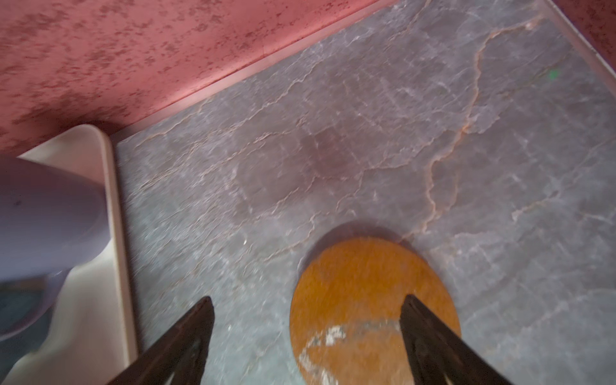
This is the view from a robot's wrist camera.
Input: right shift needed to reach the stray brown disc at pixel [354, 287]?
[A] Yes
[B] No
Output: [A]
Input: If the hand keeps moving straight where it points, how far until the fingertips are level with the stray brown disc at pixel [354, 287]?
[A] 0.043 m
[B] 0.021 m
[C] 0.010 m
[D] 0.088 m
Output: [A]
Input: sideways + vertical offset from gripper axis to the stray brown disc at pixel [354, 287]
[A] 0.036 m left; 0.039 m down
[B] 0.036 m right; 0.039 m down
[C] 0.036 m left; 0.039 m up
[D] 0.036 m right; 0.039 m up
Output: [B]
